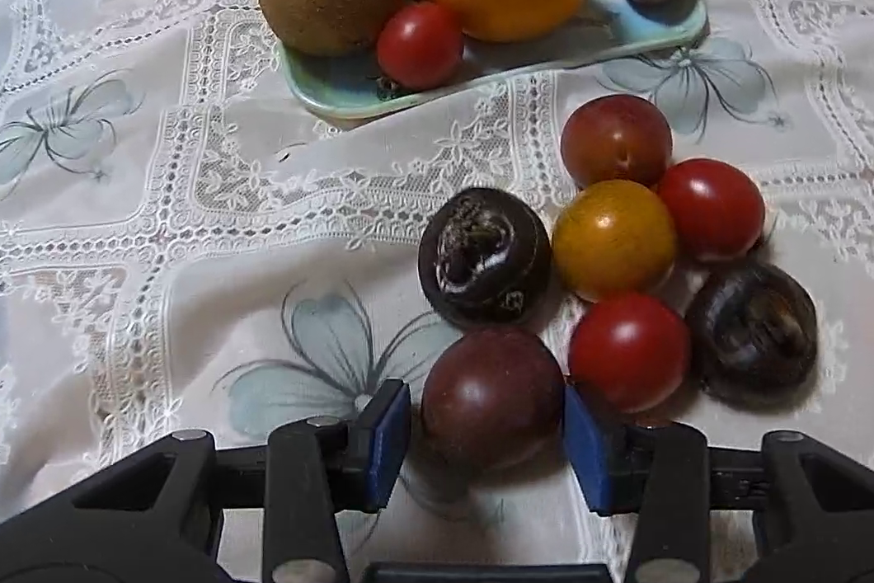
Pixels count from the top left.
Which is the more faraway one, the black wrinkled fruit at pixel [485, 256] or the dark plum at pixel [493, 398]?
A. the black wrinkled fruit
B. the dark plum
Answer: A. the black wrinkled fruit
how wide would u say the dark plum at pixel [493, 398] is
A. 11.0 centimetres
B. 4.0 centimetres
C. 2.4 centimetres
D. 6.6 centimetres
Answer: B. 4.0 centimetres
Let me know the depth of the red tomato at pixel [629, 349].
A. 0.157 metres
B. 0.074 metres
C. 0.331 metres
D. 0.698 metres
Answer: A. 0.157 metres
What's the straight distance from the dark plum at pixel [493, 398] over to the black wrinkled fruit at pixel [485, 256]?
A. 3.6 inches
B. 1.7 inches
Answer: B. 1.7 inches
